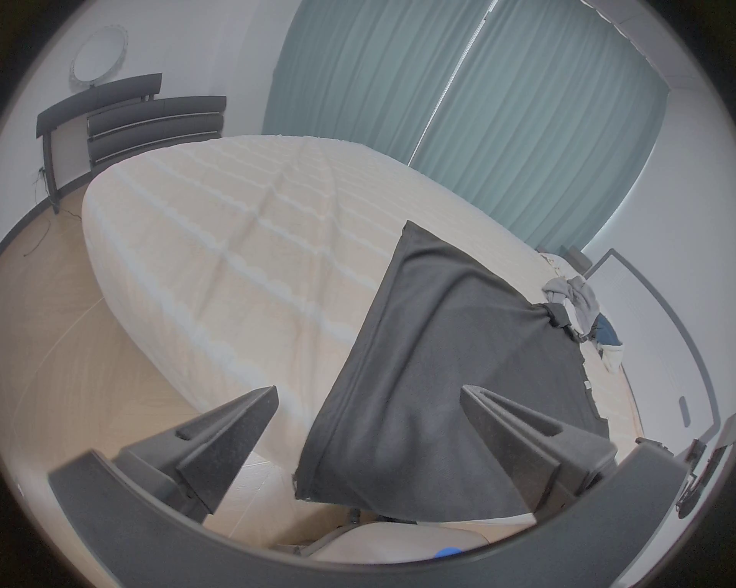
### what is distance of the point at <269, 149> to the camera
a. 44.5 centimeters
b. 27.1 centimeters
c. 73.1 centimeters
a. 44.5 centimeters

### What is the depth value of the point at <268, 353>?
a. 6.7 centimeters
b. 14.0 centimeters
b. 14.0 centimeters

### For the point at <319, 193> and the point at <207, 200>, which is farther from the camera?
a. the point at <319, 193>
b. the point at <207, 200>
a. the point at <319, 193>

